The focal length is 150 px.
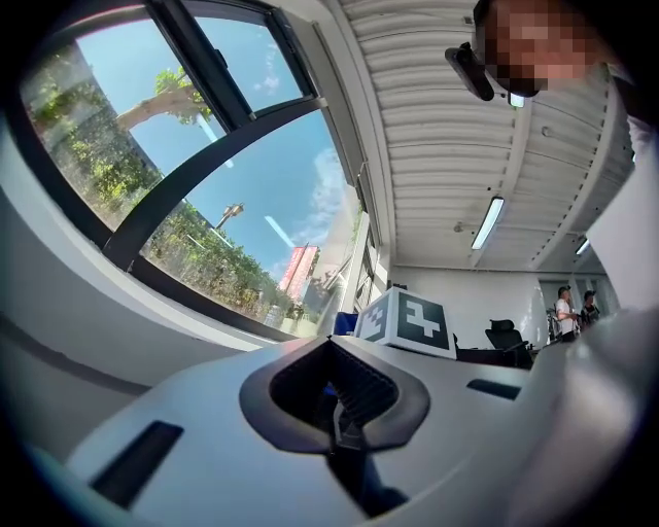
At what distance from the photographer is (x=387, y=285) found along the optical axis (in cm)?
273.2

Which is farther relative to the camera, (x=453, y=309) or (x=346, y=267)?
(x=453, y=309)

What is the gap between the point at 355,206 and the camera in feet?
7.381

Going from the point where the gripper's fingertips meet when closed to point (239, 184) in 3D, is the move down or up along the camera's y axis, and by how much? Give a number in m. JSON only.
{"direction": "up", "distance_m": 0.414}

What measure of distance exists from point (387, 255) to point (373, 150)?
76.78 inches

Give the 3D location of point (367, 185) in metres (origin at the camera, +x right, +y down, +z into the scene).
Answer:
(0.544, -1.051, 2.018)

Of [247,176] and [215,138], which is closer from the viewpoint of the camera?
[215,138]

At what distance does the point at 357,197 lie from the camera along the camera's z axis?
2174mm

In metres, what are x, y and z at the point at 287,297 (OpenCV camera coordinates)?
(-0.287, 0.265, 1.075)

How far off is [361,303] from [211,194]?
2580mm

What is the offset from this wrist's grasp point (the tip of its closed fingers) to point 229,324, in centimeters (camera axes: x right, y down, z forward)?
(-36.3, 17.6, 37.2)

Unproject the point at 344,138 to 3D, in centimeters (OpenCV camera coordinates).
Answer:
(15.1, -113.2, 121.6)

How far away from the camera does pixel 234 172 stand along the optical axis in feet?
1.934

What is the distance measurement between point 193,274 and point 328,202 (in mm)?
1297

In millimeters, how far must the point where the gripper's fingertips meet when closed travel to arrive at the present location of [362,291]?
2763

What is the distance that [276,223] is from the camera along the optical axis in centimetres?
91.4

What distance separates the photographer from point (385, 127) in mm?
1637

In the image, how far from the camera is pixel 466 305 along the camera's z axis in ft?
9.029

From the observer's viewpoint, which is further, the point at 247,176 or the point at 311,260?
the point at 311,260

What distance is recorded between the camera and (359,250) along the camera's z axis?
2.076 m

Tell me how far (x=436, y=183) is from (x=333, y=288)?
7.550ft

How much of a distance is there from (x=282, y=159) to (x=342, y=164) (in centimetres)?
76.4

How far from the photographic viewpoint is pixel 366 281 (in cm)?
283.3

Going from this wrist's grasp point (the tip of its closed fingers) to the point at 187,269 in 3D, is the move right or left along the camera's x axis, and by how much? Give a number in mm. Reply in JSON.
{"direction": "left", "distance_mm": 537}

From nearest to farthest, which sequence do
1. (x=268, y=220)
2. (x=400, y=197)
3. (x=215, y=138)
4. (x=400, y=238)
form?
(x=215, y=138) → (x=268, y=220) → (x=400, y=197) → (x=400, y=238)

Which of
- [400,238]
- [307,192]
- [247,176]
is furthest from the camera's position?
[400,238]

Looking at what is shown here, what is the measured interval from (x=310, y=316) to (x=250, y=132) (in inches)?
53.69
